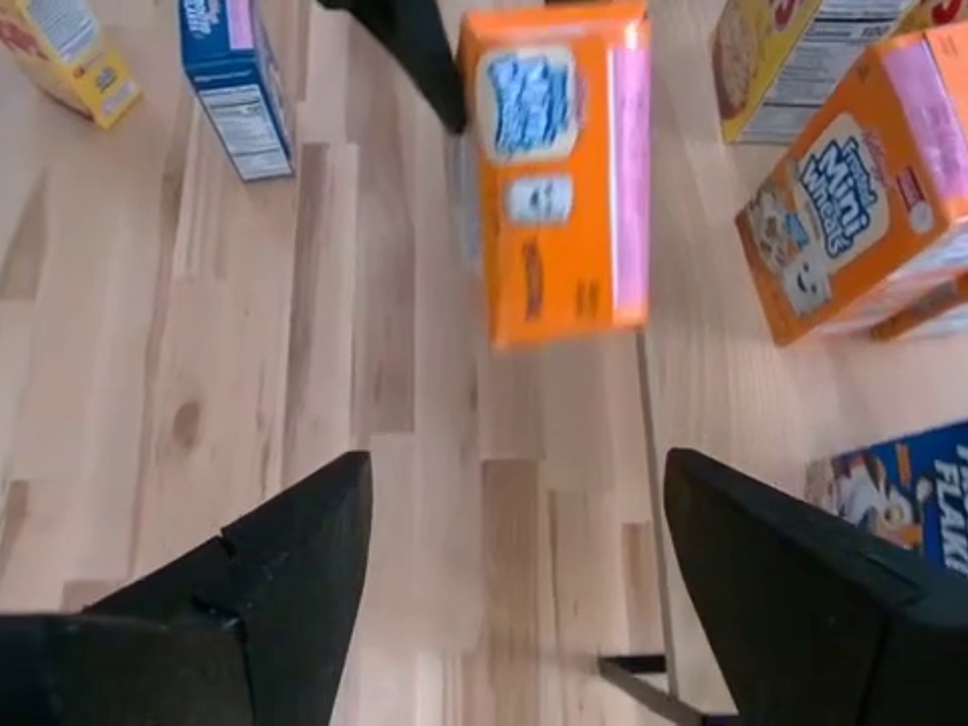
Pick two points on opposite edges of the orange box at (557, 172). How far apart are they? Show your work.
Real span ≈ 3.7 cm
Edges: (479, 180), (647, 163)
Apparent span = √((647 − 479)² + (180 − 163)²) = 169 px
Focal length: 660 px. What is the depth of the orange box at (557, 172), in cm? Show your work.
Depth = focal length × real span / apparent span = 660 × 3.7 / 169 = 14.4 cm
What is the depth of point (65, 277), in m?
0.470
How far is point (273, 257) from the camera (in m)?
0.480
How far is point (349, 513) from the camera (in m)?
0.090
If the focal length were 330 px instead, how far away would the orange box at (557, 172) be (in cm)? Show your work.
Depth = focal length × real span / apparent span = 330 × 3.7 / 169 = 7.2 cm
